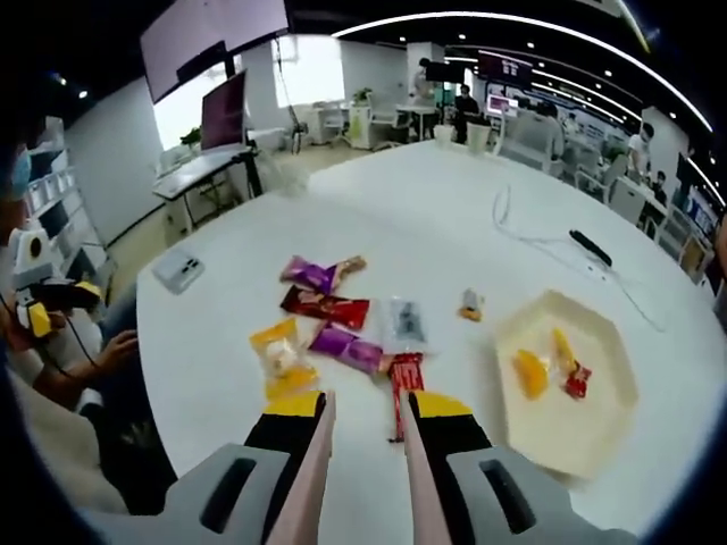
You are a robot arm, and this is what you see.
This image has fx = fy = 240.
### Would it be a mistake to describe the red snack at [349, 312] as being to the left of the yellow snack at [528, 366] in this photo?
no

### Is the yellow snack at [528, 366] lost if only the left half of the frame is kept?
yes

